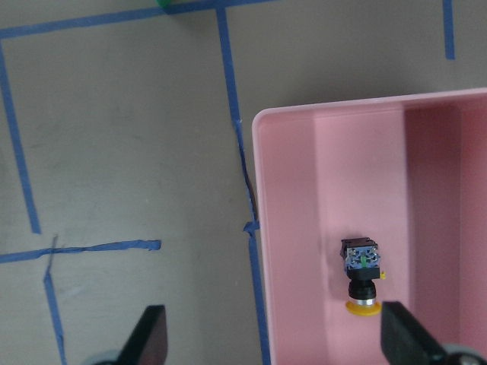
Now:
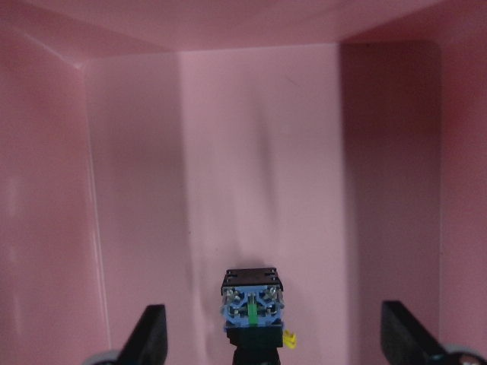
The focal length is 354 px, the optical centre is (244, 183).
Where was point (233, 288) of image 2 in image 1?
[353, 248]
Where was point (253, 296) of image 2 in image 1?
[364, 252]
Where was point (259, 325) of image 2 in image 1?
[367, 267]
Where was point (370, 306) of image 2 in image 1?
[422, 256]
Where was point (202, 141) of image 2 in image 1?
[327, 168]
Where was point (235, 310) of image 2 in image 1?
[353, 260]
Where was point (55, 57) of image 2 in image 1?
[258, 130]
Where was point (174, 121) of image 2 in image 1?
[311, 157]
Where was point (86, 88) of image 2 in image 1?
[261, 141]
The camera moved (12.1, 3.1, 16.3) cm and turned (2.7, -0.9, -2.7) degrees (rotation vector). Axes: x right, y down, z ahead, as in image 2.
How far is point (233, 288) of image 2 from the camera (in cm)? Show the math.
Match in image 1: (353, 248)
Lens distortion: small
With the camera's turn undone = (353, 248) rotated by (-2.7, 0.9, 2.7) degrees = (357, 271)
Shift in x = 357 - 233 = 124 px
Pixels from centre = 357 - 244 = 113 px
Depth = (focal length * move right - pixels from centre * move ahead) / shift = (354 * 12.1 - 113 * 16.3) / 124 = (4283.4 - 1841.9) / 124 = 2441.5 / 124 = 19.7 cm
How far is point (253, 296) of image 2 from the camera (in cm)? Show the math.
Match in image 1: (364, 252)
Lens distortion: small
With the camera's turn undone = (364, 252) rotated by (-2.7, 0.9, 2.7) degrees = (368, 276)
Shift in x = 368 - 253 = 115 px
Pixels from centre = 368 - 244 = 124 px
Depth = (focal length * move right - pixels from centre * move ahead) / shift = (354 * 12.1 - 124 * 16.3) / 115 = (4283.4 - 2021.2) / 115 = 2262.2 / 115 = 19.7 cm
